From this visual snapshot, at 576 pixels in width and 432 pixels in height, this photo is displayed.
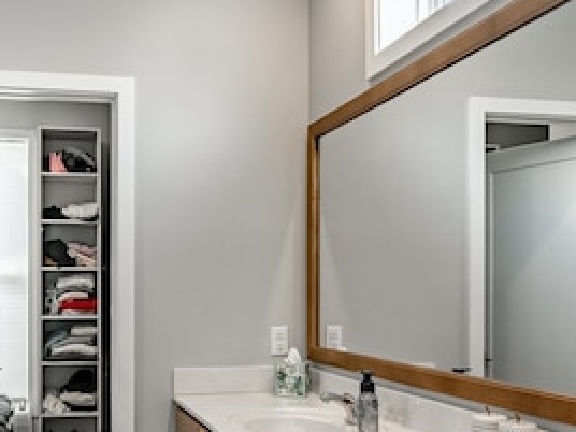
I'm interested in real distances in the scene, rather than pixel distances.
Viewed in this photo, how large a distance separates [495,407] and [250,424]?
0.77m

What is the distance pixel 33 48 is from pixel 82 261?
2022 mm

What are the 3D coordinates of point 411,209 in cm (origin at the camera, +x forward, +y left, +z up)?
(224, -37, 1)

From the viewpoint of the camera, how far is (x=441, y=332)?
2.04 meters

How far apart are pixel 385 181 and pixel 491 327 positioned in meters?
0.68

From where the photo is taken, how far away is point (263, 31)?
2.88 meters

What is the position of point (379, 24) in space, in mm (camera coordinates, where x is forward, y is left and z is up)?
(2436, -280, 615)

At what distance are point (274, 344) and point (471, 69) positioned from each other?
1.30 meters

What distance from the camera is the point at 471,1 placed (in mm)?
1967

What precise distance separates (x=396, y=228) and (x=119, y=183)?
1.03 metres

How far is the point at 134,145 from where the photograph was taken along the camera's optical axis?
2.61 meters

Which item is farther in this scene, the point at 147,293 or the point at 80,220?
the point at 80,220

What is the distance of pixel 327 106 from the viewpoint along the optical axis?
275 centimetres

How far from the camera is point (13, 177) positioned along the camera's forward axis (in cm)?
453

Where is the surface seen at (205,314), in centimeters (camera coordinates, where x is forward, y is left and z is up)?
(267, 33, -39)

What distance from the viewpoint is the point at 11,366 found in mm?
4409

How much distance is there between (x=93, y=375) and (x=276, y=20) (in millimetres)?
2606

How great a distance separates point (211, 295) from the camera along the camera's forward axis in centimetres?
268

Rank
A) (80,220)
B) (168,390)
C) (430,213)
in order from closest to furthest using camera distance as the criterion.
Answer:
(430,213), (168,390), (80,220)

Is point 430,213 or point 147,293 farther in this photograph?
point 147,293

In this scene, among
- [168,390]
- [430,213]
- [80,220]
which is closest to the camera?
[430,213]

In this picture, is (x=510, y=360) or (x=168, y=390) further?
(x=168, y=390)

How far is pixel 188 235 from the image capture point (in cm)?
267
